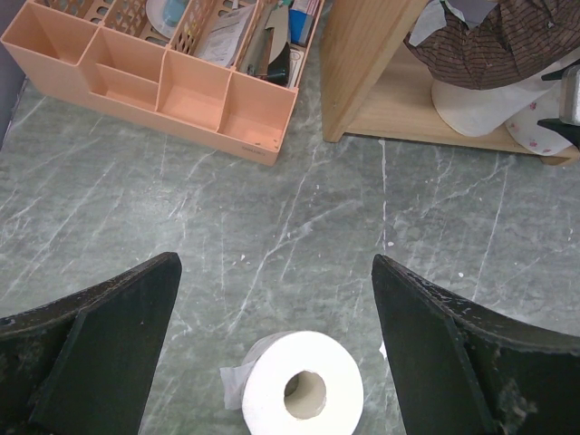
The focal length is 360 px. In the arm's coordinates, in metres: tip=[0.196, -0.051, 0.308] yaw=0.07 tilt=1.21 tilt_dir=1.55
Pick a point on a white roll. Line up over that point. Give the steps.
White roll: pixel (311, 402)
Spot straight below the gripper: (238, 314)
Offset right in the picture ≈ 0.062 m
Offset up in the picture ≈ -0.085 m
Picture right, in the arm's axes = (cos(yaw), sin(yaw)) = (cos(0.07), sin(0.07)) = (0.998, 0.070)
Picture up, in the arm's axes = (-sin(yaw), cos(yaw)) = (-0.070, 0.998)
Move = offset right · picture right + offset up · picture up = 0.062 · (0.998, 0.070) + (-0.085) · (-0.070, 0.998) = (0.068, -0.080) m
New position = tip + move = (0.196, -0.051) + (0.068, -0.080) = (0.264, -0.131) m
Length of the move = √(0.068² + (-0.080)²) = 0.105 m
Lined up already (within 0.02 m)? 0.105 ≥ 0.02, so no
